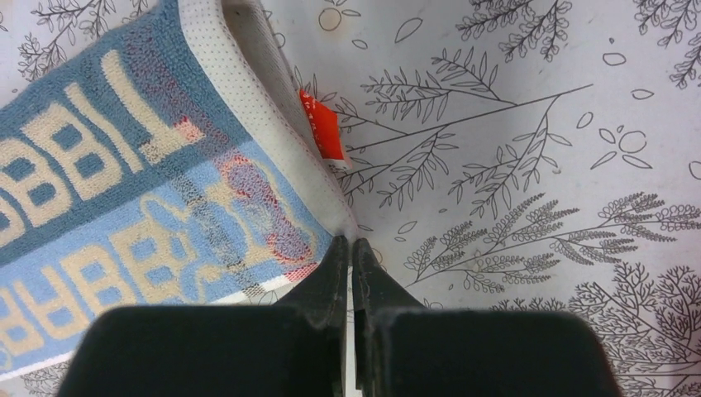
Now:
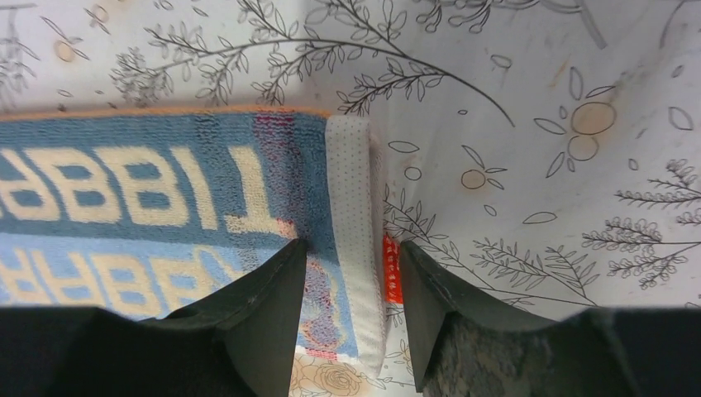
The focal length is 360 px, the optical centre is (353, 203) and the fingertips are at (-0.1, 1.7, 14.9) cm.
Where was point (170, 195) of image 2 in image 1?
[97, 151]
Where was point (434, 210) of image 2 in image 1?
[311, 70]
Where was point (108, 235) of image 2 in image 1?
[68, 227]
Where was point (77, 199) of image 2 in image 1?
[33, 200]
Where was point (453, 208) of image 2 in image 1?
[326, 58]
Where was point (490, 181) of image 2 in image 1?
[345, 13]
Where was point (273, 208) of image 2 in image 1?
[163, 116]
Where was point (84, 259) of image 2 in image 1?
[56, 270]
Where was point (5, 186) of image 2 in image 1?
out of view
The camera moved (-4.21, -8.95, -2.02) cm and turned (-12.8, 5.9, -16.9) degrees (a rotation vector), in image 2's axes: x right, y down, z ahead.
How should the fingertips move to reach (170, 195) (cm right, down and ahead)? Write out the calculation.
Match in image 1: (97, 151)
Lens distortion: small
Without the rotation = (97, 151) rotated by (12.8, -5.9, 16.9) degrees = (55, -37)
Shift in y = -37 - 195 = -232 px
Pixels from centre = -37 - 203 = -240 px
Depth = (focal length * move down - pixels from centre * move ahead) / shift = (360 * (-8.95) - (-240) * (-2.02)) / (-232) = (-3222 - 484.8) / (-232) = -3706.8 / (-232) = 16.0 cm
Right of the camera = (x - centre x) * depth / focal length = (170 - 353) * 16.0 / 360 = -8.1 cm
Down from the camera = (y - centre y) * depth / focal length = (195 - 203) * 16.0 / 360 = -0.4 cm
Offset = (right, down, depth) - fingertips = (-8.1, -0.4, 16.0) - (-0.1, 1.7, 14.9) = (-8.0, -2.1, 1.1) cm
Between the fingers? no
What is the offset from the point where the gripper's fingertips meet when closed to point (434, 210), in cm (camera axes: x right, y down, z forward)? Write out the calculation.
Match in image 1: (311, 70)
Lens distortion: small
Without the rotation = (311, 70) rotated by (12.8, -5.9, 16.9) degrees = (325, -47)
Shift in y = -47 - 210 = -257 px
Pixels from centre = -47 - 203 = -250 px
Depth = (focal length * move down - pixels from centre * move ahead) / shift = (360 * (-8.95) - (-250) * (-2.02)) / (-257) = (-3222 - 505) / (-257) = -3727 / (-257) = 14.5 cm
Right of the camera = (x - centre x) * depth / focal length = (434 - 353) * 14.5 / 360 = 3.3 cm
Down from the camera = (y - centre y) * depth / focal length = (210 - 203) * 14.5 / 360 = 0.3 cm
Offset = (right, down, depth) - fingertips = (3.3, 0.3, 14.5) - (-0.1, 1.7, 14.9) = (3.4, -1.4, -0.4) cm
Between the fingers? maybe
